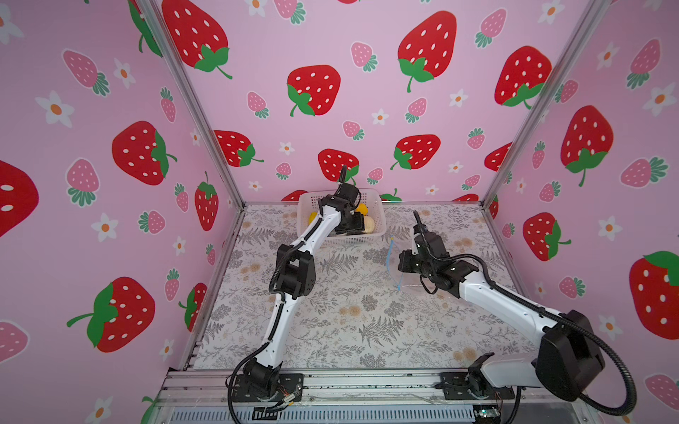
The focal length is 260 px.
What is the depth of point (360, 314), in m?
0.900
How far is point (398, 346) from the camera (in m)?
0.834
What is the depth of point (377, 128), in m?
0.996
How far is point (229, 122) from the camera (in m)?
0.974
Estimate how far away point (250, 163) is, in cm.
110.3
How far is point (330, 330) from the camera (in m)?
0.866
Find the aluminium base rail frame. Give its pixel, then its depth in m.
(187, 396), 0.744 m
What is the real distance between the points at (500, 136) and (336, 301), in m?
0.906
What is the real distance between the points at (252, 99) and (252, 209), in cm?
49.4
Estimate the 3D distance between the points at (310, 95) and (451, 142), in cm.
58.0
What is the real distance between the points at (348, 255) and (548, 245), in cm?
70.9
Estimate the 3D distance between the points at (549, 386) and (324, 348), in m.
0.582
